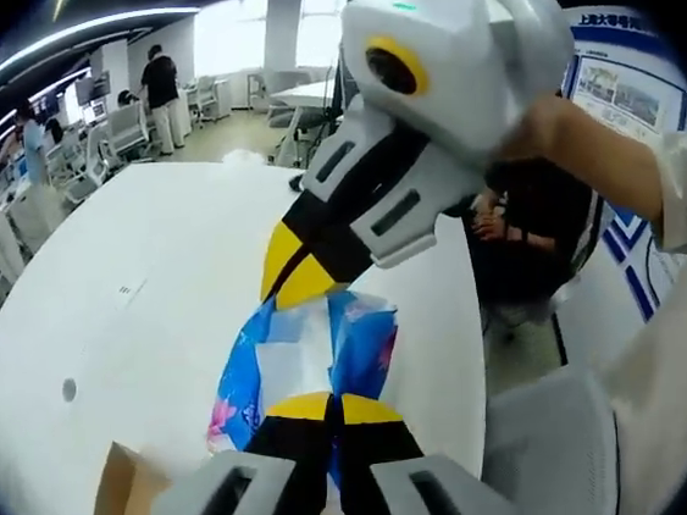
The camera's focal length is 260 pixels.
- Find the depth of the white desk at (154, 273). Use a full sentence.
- In camera coordinates, the white desk at (154, 273) has a depth of 36.5 centimeters.
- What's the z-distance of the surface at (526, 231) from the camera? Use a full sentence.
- From the viewpoint of this photo, the surface at (526, 231) is 72.2 centimeters away.
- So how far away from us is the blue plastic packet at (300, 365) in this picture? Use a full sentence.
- The blue plastic packet at (300, 365) lies at roughly 12.4 centimeters from the camera.
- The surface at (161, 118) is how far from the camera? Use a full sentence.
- From the lens, the surface at (161, 118) is about 214.9 centimeters away.
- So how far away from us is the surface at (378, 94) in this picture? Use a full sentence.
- The surface at (378, 94) is at a depth of 8.9 centimeters.
